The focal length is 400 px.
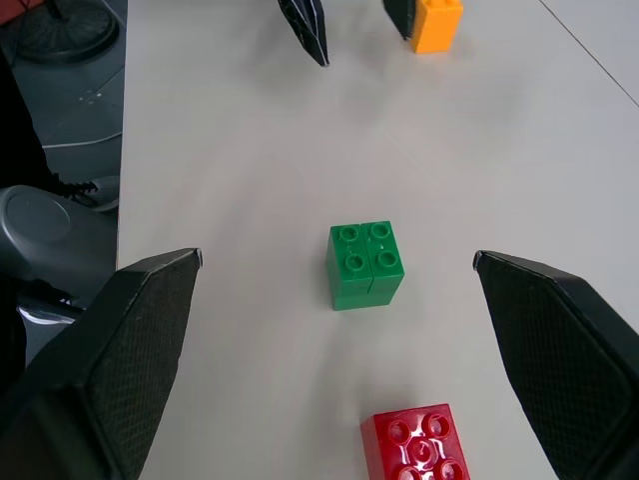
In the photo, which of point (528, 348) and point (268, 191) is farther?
point (268, 191)

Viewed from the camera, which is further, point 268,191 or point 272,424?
point 268,191

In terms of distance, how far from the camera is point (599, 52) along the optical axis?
344 mm

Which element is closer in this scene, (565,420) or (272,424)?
(565,420)

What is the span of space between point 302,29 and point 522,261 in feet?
0.65

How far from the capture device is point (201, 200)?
240 mm

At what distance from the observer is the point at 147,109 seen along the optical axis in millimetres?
281

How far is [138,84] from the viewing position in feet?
0.97

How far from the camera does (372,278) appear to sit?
0.18 m

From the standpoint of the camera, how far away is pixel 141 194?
241mm

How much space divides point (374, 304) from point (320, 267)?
37 millimetres

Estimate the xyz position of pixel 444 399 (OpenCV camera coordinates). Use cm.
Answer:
(6.0, 7.4, 18.1)

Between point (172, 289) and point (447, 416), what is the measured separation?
0.12 metres

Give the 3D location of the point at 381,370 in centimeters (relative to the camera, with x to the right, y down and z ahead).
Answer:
(3.2, 6.3, 19.0)

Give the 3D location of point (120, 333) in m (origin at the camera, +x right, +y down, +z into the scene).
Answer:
(-0.030, 0.015, 0.061)

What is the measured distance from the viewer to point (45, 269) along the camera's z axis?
1.127 ft

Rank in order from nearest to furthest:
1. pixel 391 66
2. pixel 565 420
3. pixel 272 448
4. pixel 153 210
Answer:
pixel 565 420 → pixel 272 448 → pixel 153 210 → pixel 391 66

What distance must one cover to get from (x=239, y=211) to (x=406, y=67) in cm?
18.9

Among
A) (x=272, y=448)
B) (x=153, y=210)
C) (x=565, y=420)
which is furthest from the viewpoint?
(x=153, y=210)

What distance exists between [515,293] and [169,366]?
73 millimetres

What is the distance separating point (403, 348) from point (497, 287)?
113 millimetres

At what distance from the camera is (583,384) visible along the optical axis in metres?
0.06

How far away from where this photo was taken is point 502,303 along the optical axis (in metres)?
0.09
